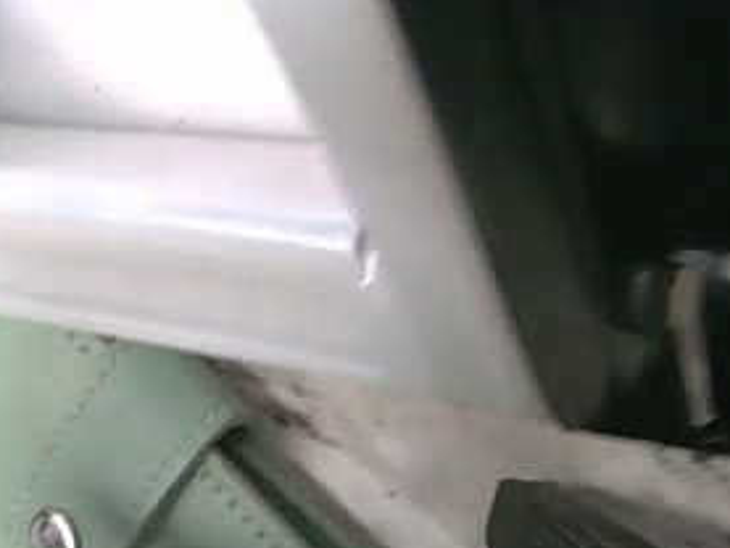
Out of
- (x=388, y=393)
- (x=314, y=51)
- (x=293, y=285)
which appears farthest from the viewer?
(x=388, y=393)

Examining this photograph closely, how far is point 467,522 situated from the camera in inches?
6.20

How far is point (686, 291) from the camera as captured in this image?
0.10 m

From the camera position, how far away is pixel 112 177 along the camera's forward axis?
0.428 ft

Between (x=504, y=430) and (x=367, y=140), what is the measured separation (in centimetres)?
7.5

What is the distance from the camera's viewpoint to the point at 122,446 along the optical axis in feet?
0.53

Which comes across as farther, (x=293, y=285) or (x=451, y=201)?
(x=293, y=285)

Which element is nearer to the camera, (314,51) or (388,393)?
(314,51)

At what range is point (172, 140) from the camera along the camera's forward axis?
157 millimetres

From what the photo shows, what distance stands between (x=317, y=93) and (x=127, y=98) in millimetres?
95

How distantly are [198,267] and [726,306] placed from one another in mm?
55

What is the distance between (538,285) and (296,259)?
2.9 centimetres

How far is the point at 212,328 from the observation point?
133 mm

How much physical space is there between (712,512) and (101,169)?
0.09m

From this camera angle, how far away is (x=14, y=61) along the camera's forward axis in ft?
0.60

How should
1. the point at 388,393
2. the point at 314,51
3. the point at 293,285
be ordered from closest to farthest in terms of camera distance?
the point at 314,51 < the point at 293,285 < the point at 388,393

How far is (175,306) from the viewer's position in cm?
13.3

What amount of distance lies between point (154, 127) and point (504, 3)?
10.7cm

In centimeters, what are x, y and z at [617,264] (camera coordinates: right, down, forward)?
(2.1, -0.1, 9.8)

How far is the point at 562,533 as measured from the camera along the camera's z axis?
12.5cm

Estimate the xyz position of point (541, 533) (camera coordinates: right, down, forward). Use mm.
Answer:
(20, 30, 131)

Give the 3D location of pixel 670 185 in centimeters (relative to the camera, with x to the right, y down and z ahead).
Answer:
(2.7, -0.8, 10.7)
